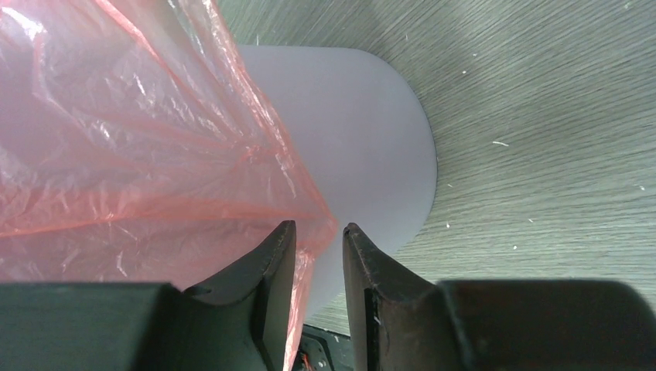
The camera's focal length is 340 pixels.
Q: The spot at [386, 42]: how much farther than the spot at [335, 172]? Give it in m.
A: 0.063
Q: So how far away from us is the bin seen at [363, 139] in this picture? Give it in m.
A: 0.202
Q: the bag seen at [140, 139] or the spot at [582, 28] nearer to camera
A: bag seen at [140, 139]
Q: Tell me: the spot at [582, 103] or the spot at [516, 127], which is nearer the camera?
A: spot at [582, 103]
